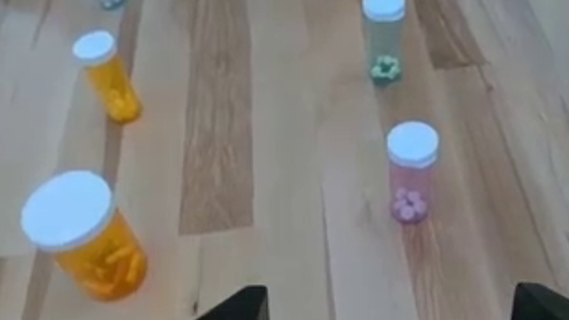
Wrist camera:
If a plate must go to the left of both the small medicine bottle at (76, 226) and the pink bottle at (412, 139) in the image, which one must it go beside, the small medicine bottle at (76, 226) or the pink bottle at (412, 139)? -> the small medicine bottle
Sliding a ruler held flat across the picture from its top edge downward, which of the pink bottle at (412, 139) or the small medicine bottle at (76, 226) does the ruler reach first? -> the pink bottle
In a mirrored, selfie-style preview of this shot, which way from the pink bottle at (412, 139) is the small medicine bottle at (76, 226): right or left? -> right
